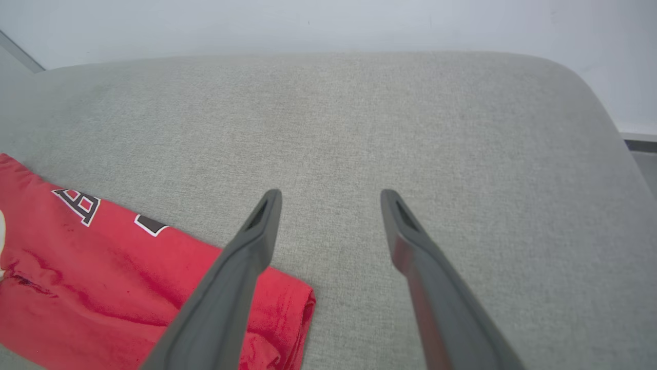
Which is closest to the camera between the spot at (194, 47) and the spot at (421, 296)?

spot at (421, 296)

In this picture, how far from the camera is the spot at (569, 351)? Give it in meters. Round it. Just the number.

0.16

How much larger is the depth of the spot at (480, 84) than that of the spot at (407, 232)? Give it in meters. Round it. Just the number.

0.22

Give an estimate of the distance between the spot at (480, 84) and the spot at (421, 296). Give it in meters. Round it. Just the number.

0.32

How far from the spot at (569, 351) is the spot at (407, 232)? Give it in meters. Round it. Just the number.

0.18

